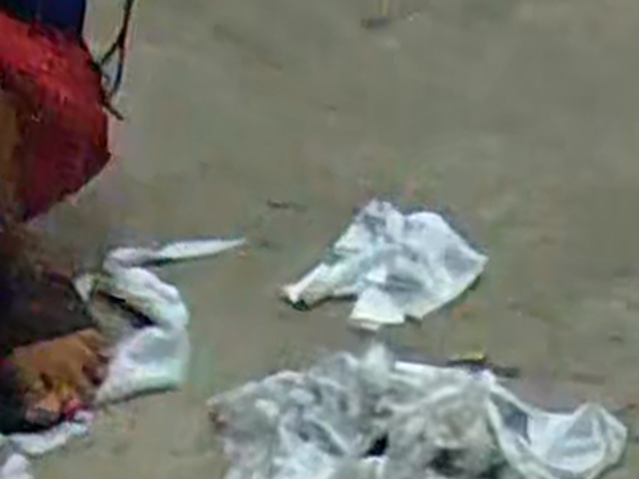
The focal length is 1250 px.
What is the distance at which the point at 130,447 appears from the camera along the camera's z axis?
1121 mm

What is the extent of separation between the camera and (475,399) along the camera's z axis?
104.7 cm

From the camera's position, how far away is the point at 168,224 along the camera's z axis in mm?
1483

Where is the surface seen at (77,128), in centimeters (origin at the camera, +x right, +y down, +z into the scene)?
(-25.9, -11.9, 135.7)

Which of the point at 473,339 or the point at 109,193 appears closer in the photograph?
the point at 473,339

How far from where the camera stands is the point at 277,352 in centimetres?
129.5

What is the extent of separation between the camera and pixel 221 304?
1315 millimetres

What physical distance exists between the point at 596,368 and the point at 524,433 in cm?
21.8

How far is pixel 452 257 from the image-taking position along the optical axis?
50.93 inches

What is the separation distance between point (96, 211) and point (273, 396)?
45.1cm

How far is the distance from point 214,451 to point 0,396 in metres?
0.237

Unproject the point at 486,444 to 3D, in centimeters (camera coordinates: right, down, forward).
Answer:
(13.2, 16.2, 97.8)

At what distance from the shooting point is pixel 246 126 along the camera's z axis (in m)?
1.568

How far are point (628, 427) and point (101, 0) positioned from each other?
5.399 feet

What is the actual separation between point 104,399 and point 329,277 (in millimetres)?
282

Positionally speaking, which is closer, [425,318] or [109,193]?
[425,318]

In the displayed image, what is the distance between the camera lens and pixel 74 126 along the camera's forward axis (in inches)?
53.20

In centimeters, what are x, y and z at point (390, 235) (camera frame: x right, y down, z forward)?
(7.6, -0.4, 133.0)

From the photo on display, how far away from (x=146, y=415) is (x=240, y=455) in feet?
0.433

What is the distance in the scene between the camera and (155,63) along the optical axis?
152.2cm
